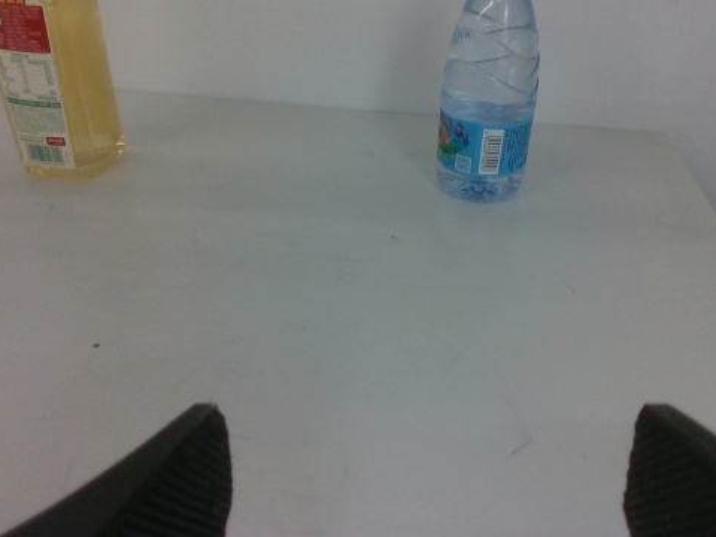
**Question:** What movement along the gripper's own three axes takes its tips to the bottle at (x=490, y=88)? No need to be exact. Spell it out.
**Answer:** Right: five centimetres, then up: three centimetres, then forward: thirty-five centimetres.

